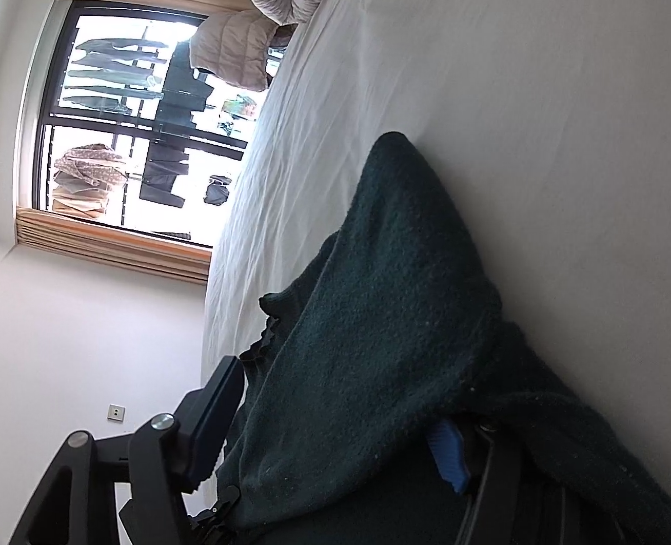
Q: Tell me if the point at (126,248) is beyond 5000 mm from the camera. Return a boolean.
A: false
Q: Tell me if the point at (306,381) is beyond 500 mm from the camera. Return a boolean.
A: false
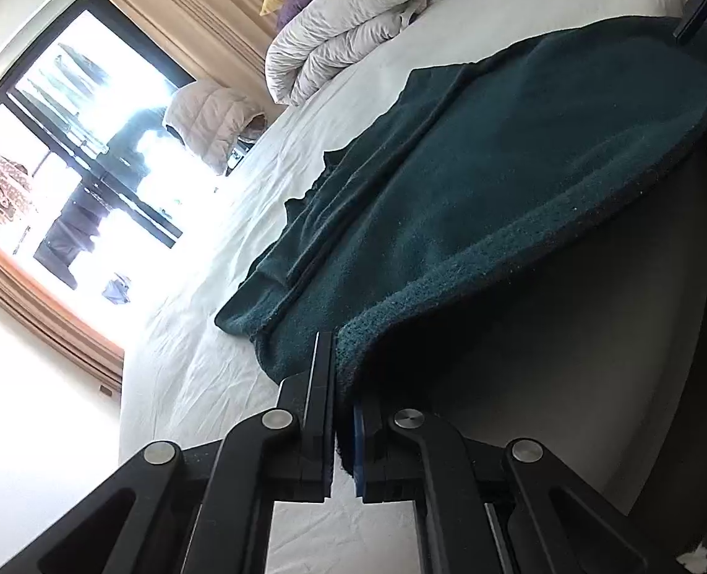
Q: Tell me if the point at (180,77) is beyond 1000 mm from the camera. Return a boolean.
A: true
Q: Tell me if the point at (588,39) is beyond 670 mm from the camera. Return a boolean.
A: false
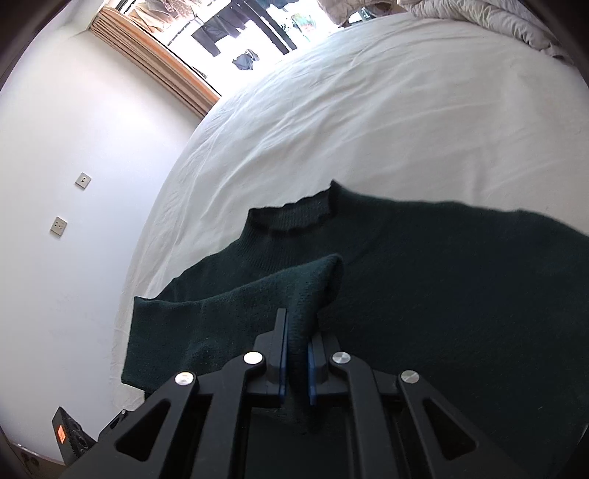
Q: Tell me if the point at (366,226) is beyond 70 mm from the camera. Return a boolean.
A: true
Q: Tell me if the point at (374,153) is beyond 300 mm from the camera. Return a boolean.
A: false
